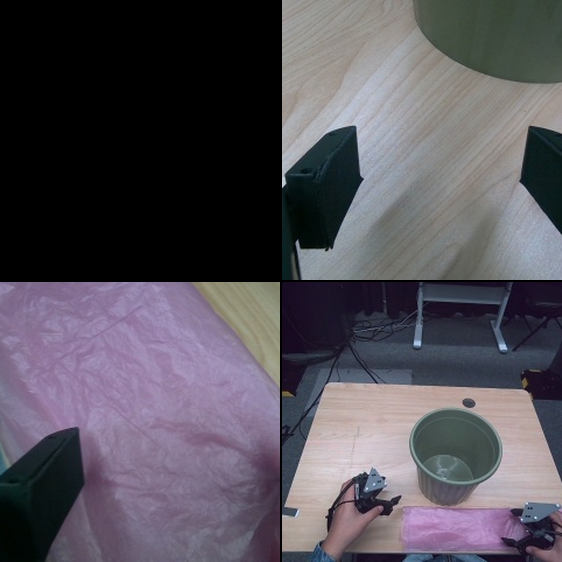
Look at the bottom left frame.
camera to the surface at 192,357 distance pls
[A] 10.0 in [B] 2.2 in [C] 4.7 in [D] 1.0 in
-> C
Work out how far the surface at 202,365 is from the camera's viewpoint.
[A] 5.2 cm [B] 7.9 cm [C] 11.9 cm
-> C
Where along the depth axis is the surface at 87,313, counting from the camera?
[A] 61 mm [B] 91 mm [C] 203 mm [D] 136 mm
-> D
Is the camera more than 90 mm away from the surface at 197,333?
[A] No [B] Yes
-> B
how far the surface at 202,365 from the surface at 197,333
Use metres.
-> 0.017 m
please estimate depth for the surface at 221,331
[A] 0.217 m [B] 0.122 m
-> B
